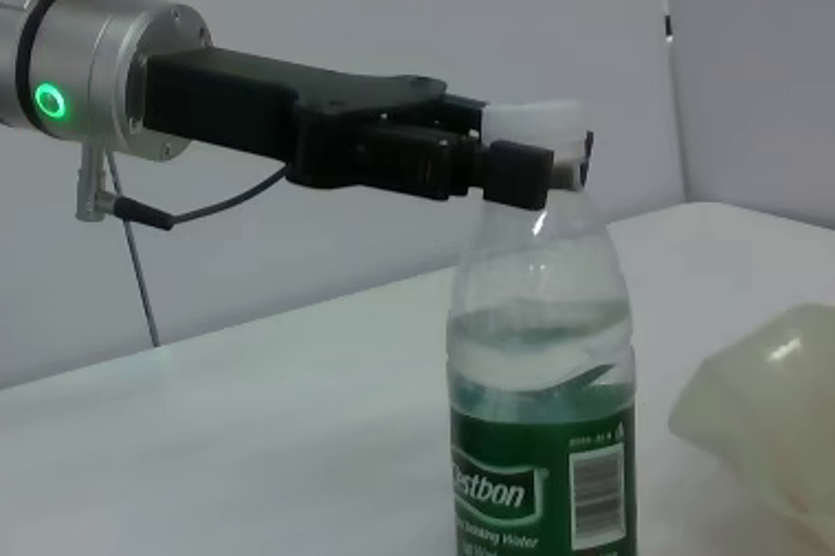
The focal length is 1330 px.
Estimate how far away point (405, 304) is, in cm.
85.8
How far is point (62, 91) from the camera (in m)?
0.46
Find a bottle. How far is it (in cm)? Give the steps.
Position in the image: (541, 354)
Opposite edges: (449, 388), (633, 385)
Span in pixels = √((633 − 449)² + (388 − 385)²) = 184 px
True span ≈ 5.6 cm
Distance = focal length × true span / span in pixels = 1330 × 5.6 / 184 = 40.5 cm
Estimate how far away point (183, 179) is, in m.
0.87
